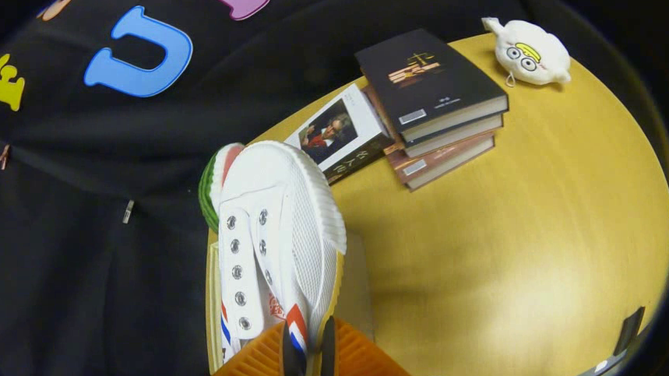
Question: Is pixel column 190, row 57 set back farther from the camera than pixel column 510, row 108?
[A] Yes [B] No
Answer: [A]

Question: Is the white canvas shoe at pixel column 276, row 243 set back farther from the camera than the single book at pixel column 343, row 134?
[A] No [B] Yes
Answer: [A]

Question: Is pixel column 256, row 270 set back farther from the camera than the yellow wooden table at pixel column 506, row 243?
[A] No [B] Yes
Answer: [A]

Question: Is pixel column 370, row 124 set back farther from the camera than the pale flat panel at pixel column 354, row 282?
[A] Yes [B] No
Answer: [A]

Question: Is pixel column 283, row 60 set back farther from the camera than pixel column 237, row 244?
[A] Yes [B] No
Answer: [A]

Question: how far is the single book at pixel column 343, row 134 from the white canvas shoe at pixel column 276, row 243 in real life
[A] 367 millimetres [B] 592 millimetres
Answer: [A]

Question: Tell me the distance from the viewpoint to pixel column 107, row 198.
[A] 3741 millimetres [B] 828 millimetres [C] 390 millimetres [D] 1760 millimetres
Answer: [B]

Question: What's the straight distance from pixel column 283, row 60 over to the pale flat panel at pixel column 354, row 282?
[A] 182 millimetres [B] 1272 millimetres [C] 347 millimetres [D] 665 millimetres
Answer: [D]

